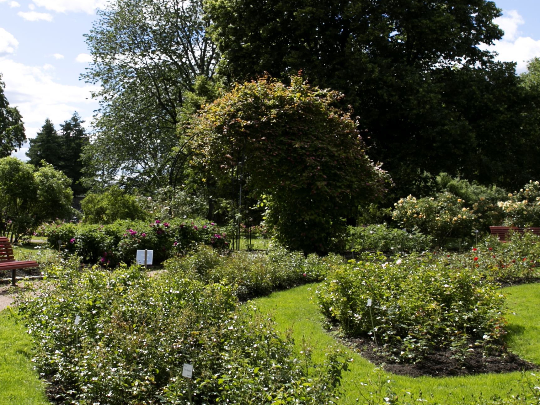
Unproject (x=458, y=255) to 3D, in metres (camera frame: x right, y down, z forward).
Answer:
(3.18, 0.89, 12.06)

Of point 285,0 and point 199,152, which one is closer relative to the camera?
point 199,152

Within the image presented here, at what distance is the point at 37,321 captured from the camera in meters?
6.75

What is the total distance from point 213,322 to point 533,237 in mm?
10506

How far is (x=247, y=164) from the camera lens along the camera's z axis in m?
14.9

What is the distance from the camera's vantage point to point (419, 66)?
2172cm

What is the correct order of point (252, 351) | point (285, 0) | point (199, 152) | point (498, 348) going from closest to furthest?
point (252, 351)
point (498, 348)
point (199, 152)
point (285, 0)

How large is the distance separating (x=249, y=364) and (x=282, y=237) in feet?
31.5

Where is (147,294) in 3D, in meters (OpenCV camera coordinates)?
(-1.25, 0.93, 6.73)

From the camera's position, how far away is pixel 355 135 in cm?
1531

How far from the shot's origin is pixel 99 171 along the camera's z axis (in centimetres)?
2940

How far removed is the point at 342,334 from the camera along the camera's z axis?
8.26m

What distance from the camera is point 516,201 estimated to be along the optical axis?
57.7 feet

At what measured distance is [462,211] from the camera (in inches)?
637

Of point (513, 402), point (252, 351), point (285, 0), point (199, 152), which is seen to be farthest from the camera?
point (285, 0)

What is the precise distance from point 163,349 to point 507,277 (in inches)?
336

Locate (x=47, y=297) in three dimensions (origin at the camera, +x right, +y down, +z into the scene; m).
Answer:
(-2.43, 1.04, 7.10)

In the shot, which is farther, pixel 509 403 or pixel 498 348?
pixel 498 348

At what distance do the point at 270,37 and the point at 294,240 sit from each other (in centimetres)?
905

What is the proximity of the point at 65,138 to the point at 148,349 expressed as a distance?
162ft

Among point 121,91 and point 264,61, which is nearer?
point 264,61

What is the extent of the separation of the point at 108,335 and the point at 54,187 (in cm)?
1355

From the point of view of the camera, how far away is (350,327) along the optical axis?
8191 millimetres
